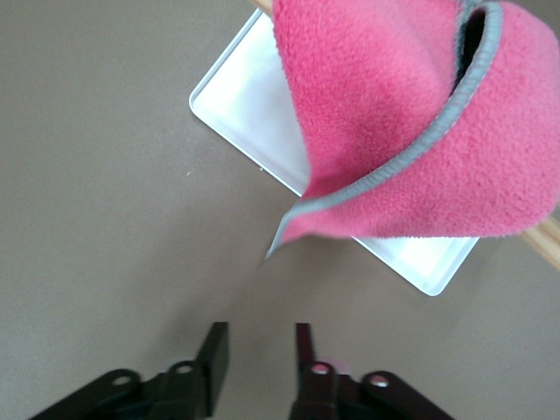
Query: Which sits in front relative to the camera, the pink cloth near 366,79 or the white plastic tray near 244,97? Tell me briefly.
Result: The pink cloth, it seems.
